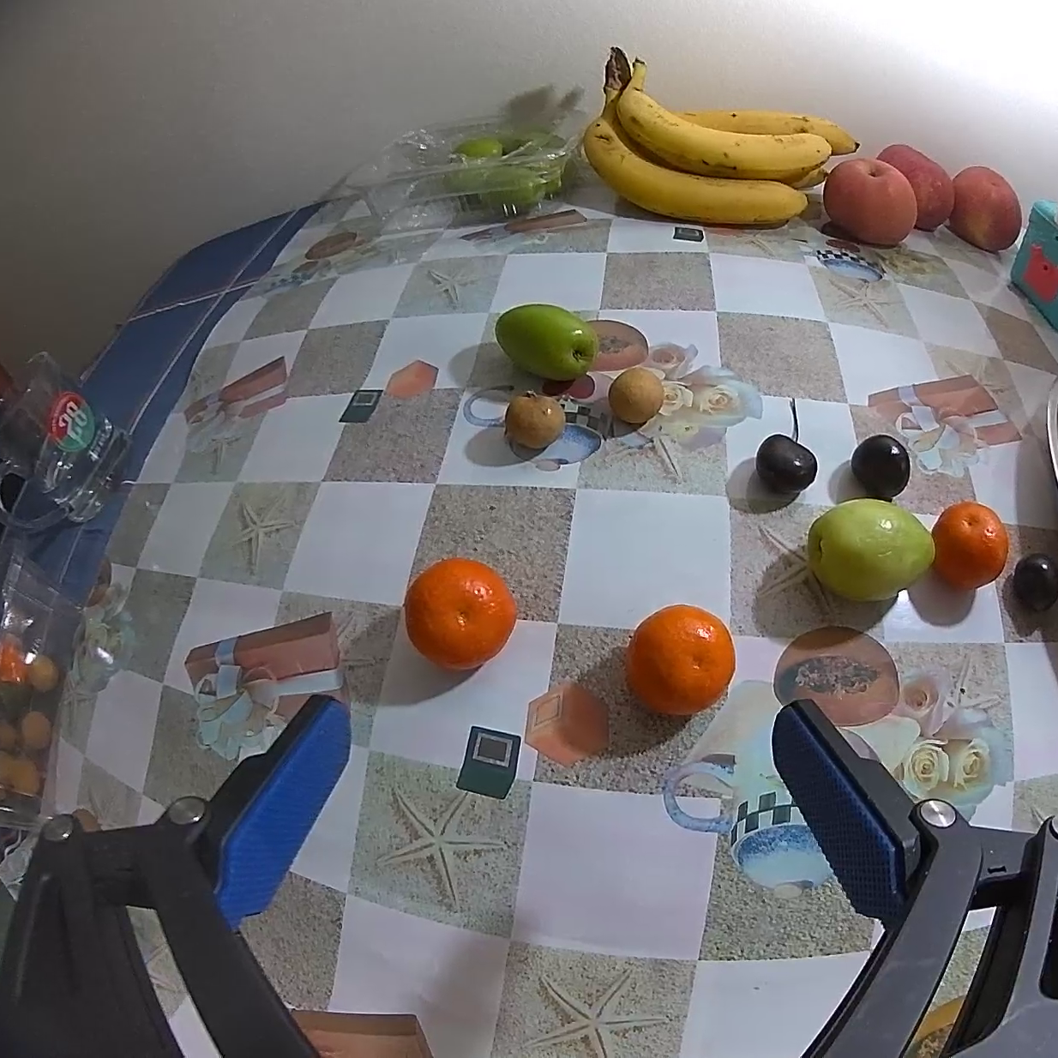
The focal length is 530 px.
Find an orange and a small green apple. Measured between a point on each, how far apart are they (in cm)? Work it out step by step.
Orange: pixel (678, 661), depth ≈ 15.8 cm
Small green apple: pixel (864, 549), depth ≈ 16.3 cm
Offset in the image plane ≈ 7.9 cm
Depth offset = 16.3 - 15.8 = 0.5 cm
Straight-line distance = √(offset in the image plane² + depth offset²) = √(7.9² + 0.5²) = 7.9 cm
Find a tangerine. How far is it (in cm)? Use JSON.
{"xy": [969, 533], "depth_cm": 16.3}
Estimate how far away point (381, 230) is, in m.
0.380
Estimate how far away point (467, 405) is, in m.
0.262
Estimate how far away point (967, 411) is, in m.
0.218
